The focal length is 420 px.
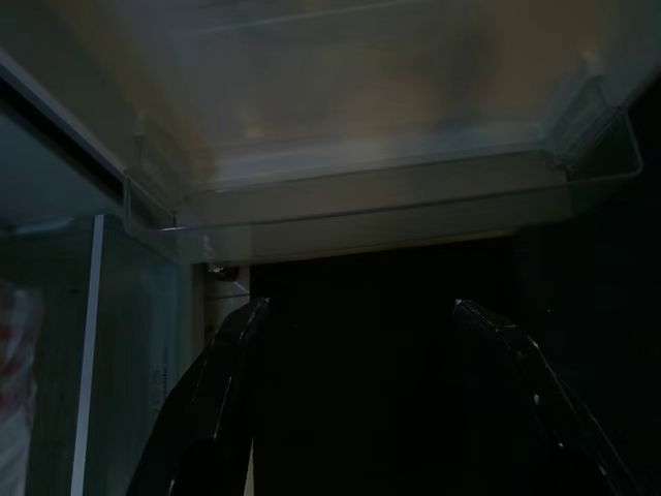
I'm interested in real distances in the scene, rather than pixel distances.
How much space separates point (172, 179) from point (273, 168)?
10.8cm

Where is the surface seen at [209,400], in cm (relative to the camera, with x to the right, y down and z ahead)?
(-2.1, 2.6, 7.1)

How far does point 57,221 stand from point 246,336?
1.352 ft

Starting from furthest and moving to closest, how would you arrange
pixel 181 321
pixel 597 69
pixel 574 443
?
pixel 181 321
pixel 597 69
pixel 574 443

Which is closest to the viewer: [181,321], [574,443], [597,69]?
[574,443]

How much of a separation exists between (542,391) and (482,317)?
25 millimetres

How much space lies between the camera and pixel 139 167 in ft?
1.301

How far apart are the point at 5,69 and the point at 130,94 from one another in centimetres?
12.0

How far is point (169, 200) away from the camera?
450 millimetres

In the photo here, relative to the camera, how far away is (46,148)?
313mm

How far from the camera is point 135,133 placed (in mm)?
390

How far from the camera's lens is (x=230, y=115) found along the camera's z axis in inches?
16.10

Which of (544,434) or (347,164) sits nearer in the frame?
(544,434)

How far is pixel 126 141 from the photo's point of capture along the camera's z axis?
1.239 feet

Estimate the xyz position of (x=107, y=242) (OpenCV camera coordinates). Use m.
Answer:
(-0.209, -0.003, 0.386)

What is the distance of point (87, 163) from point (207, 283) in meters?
0.254

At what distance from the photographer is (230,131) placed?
1.425 feet

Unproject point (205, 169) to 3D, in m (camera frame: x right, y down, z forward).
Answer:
(-0.148, -0.087, 0.481)

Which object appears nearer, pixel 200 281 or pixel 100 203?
pixel 100 203

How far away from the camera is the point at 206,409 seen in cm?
7.0

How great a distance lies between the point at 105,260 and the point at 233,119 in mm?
180

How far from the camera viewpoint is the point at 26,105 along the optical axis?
0.929 feet

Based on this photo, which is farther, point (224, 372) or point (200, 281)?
point (200, 281)
